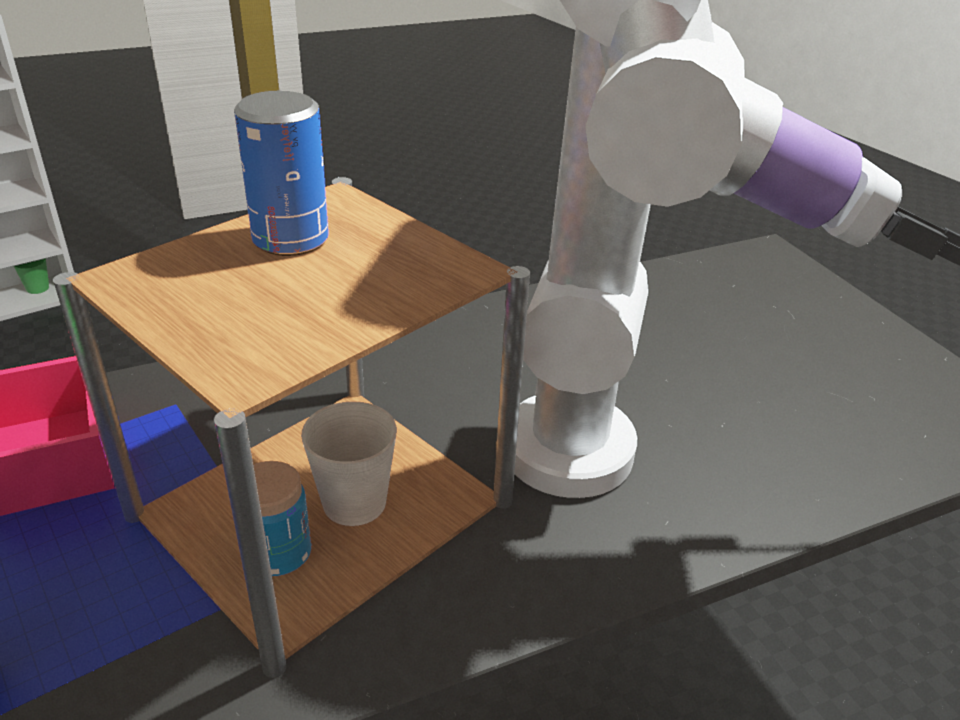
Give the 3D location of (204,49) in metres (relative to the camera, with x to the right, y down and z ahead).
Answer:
(-0.892, -1.006, 2.784)

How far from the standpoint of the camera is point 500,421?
0.812m

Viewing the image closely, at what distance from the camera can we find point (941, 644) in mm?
1724

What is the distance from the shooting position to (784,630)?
1.739m

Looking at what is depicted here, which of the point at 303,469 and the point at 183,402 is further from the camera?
the point at 183,402

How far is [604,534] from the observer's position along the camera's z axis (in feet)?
2.797

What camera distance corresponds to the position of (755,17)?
4152mm

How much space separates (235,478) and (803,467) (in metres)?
0.635

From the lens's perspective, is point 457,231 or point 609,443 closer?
point 609,443

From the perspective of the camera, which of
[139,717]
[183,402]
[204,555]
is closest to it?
[139,717]

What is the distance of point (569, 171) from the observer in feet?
2.389

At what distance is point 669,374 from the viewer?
3.513 ft

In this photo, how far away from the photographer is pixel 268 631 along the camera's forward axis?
2.219 ft

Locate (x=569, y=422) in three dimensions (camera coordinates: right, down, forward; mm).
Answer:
(90, 63, 867)

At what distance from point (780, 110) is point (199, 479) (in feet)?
2.124

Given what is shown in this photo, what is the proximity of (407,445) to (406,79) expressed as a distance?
3782 millimetres

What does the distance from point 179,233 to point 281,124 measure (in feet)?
8.243
